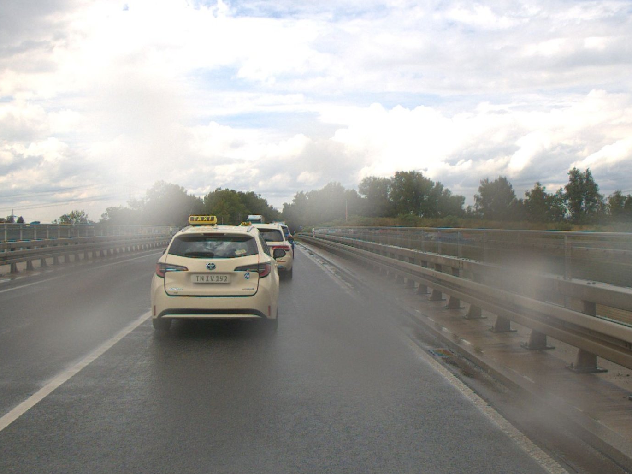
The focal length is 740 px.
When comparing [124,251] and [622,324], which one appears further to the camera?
[124,251]

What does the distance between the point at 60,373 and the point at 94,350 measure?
127 cm

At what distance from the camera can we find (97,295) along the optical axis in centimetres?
1538

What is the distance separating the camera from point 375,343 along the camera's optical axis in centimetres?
957

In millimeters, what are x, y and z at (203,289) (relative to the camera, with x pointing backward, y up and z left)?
(-9478, -645, 1430)

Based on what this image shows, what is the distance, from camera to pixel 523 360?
7988mm

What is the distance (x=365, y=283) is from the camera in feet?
60.8

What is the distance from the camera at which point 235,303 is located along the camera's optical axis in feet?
31.0

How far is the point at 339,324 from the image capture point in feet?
36.7

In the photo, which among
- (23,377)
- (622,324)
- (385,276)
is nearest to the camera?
(622,324)

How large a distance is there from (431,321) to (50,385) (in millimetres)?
6099

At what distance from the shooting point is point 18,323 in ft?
35.5

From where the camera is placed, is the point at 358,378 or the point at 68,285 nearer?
the point at 358,378

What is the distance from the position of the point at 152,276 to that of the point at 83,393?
3.45 m

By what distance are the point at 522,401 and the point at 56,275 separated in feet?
53.6

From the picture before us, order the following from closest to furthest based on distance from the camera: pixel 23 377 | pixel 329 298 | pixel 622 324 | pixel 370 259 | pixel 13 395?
1. pixel 622 324
2. pixel 13 395
3. pixel 23 377
4. pixel 329 298
5. pixel 370 259

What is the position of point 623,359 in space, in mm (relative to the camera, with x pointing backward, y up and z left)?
(-6045, -929, -2442)

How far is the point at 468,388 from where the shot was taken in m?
7.01

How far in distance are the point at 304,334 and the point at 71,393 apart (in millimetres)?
4105

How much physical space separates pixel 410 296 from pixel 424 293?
453 mm

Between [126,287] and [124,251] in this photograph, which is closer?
[126,287]

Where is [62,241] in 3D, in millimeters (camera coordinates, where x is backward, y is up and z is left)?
(-24484, -147, 8431)

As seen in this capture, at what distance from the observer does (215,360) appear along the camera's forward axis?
903 cm
